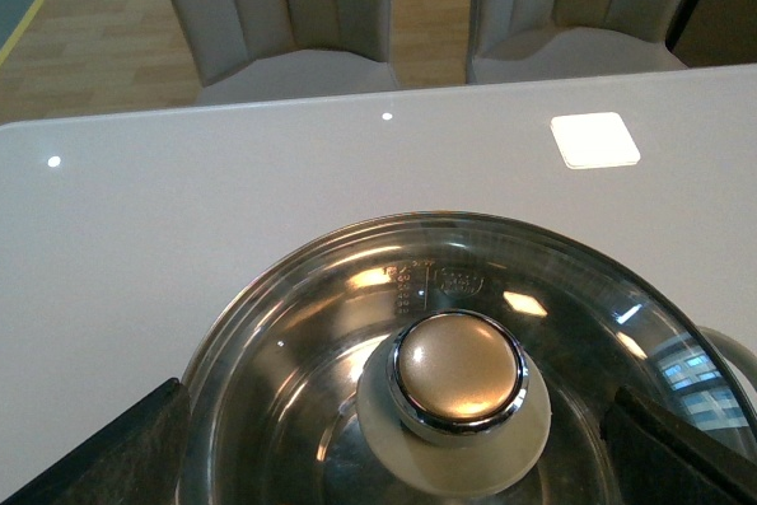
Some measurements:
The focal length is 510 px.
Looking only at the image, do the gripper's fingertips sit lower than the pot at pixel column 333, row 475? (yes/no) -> No
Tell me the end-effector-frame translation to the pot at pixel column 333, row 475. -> Left by 0.7 inches / down by 7.0 inches / forward by 5.1 inches
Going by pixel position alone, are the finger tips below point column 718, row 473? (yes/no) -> No
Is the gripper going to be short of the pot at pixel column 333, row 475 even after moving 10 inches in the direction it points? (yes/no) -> No
